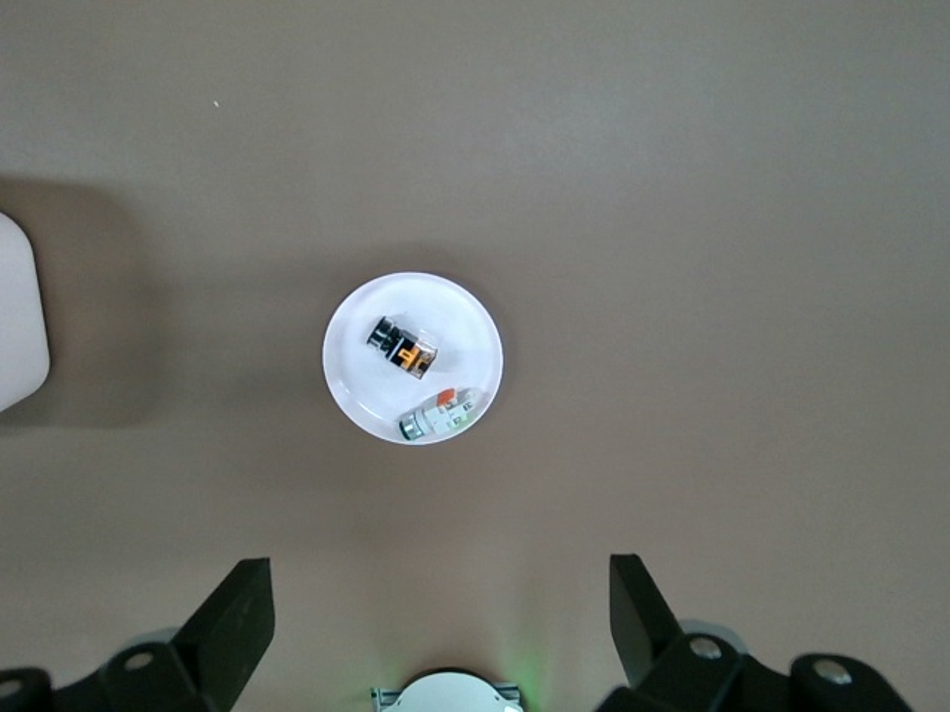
Q: Left of the end effector or right of it, where's the plate located at [426, 304]?
A: left
Q: Is the plate located at [426, 304] still farther away than 590mm along the line the tool tip is pointing? (yes/no)
A: No.
Q: Looking at the wrist camera feed, what's the up/down separation between the plate located at [426, 304] and the gripper's pointing line? (Unit: millimetres) Digits only. Count up as positive.
A: 65
